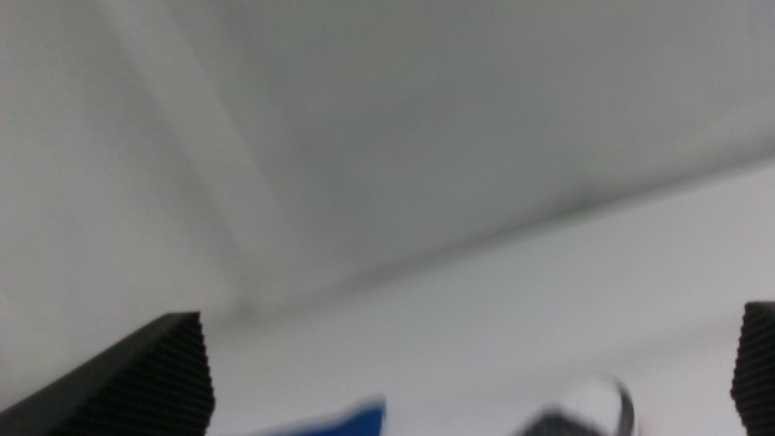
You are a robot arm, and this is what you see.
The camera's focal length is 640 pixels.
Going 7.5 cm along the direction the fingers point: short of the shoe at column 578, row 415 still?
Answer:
yes
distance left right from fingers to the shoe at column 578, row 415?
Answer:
right by 6.3 cm
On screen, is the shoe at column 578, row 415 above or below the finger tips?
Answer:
below
